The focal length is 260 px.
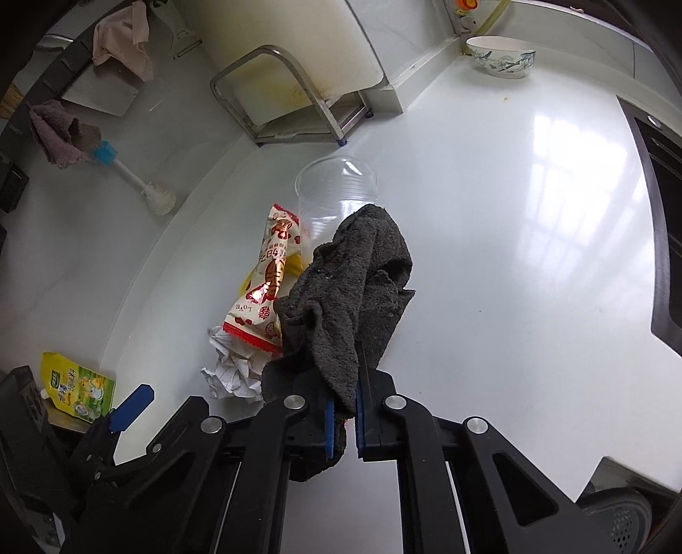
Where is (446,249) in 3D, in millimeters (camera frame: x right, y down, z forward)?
(79, -32, 188)

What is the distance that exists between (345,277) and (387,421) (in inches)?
2.43

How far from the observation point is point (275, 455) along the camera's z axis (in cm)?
5.5

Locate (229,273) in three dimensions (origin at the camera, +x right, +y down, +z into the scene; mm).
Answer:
(-132, -20, 287)

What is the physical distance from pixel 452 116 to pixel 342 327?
305 millimetres

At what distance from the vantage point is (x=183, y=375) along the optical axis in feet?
0.837

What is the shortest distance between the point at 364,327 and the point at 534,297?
123 mm

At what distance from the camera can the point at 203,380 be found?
0.237 m

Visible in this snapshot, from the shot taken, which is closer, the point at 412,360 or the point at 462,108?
the point at 412,360

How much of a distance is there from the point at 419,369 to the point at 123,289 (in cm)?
47.4

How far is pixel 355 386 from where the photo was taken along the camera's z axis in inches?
3.61

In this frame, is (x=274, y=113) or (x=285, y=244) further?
(x=274, y=113)

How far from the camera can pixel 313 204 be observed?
0.665 ft

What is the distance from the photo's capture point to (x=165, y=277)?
1.220 feet

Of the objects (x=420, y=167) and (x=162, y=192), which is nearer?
(x=420, y=167)

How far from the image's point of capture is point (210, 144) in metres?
0.363

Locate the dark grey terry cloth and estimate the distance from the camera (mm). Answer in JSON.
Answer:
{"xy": [358, 298], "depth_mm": 112}

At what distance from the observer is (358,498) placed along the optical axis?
13.6cm
